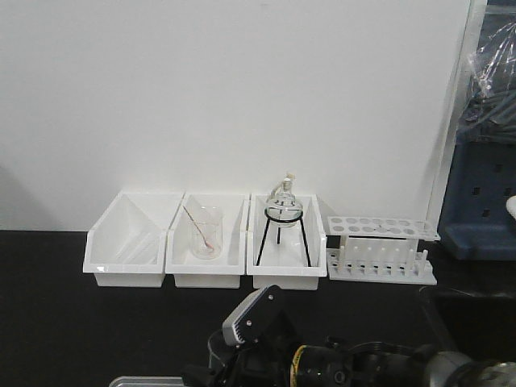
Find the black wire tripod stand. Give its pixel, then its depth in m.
(300, 219), 0.959 m
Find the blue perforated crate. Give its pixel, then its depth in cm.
(476, 222), 92.7 cm
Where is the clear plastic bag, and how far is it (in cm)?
(488, 115), 76.0 cm
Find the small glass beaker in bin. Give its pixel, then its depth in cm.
(208, 222), 96.4 cm
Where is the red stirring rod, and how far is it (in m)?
(210, 246), 0.922 m
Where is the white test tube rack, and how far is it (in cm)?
(376, 249), 86.7 cm
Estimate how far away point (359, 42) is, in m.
0.806
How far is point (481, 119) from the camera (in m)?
0.762
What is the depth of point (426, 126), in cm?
87.5
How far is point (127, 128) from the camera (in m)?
0.897
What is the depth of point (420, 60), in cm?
82.2
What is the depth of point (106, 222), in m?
0.850
